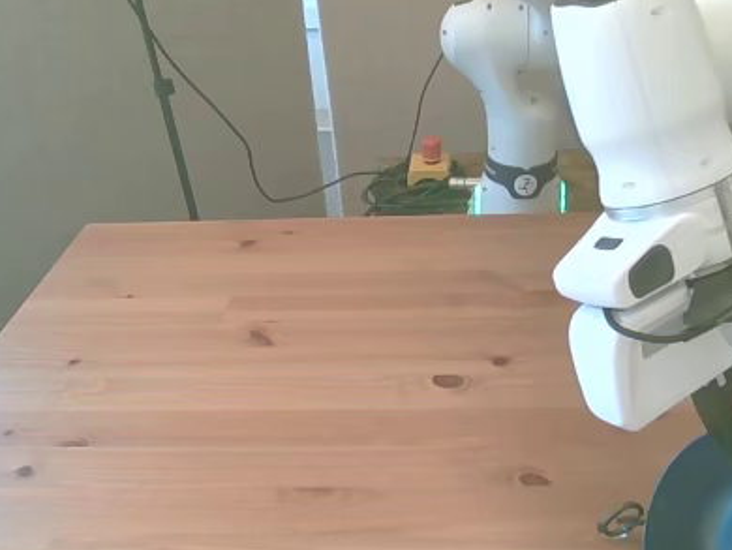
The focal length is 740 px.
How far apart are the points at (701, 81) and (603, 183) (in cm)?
8.0
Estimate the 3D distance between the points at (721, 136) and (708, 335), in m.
0.12
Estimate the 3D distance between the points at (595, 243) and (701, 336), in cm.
8.8
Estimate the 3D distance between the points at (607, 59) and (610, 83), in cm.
1.3
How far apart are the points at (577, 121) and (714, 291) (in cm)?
13.8
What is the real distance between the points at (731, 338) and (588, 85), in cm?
18.7
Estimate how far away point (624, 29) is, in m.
0.40
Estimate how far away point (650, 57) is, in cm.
40.1
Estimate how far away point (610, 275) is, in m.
0.42
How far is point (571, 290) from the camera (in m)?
0.45
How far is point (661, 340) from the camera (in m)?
0.45
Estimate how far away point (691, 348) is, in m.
0.46
